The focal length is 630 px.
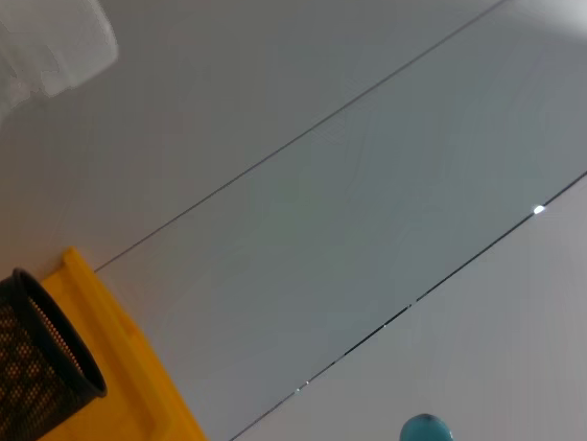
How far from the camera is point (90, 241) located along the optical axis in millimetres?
507

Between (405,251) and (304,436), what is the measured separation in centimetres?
27.2

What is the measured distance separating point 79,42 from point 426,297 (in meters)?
0.833

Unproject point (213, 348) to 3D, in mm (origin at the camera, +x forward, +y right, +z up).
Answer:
(692, -87, -140)

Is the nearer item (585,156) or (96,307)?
(96,307)

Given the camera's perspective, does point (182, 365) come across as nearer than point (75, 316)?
No

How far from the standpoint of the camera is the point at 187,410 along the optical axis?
0.537 meters

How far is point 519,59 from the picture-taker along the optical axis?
0.699m

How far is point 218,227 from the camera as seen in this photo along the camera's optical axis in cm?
58.3

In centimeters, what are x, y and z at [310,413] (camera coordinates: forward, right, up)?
(83.6, 2.3, -25.4)

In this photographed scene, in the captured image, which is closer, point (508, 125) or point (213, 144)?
point (213, 144)

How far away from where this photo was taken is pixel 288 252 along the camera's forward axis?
666mm

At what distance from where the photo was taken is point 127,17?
417 millimetres

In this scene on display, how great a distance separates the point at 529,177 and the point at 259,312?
42.4cm

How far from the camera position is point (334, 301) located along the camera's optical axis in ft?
2.556

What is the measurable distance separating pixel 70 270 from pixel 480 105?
46.7cm

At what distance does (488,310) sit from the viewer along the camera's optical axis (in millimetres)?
881
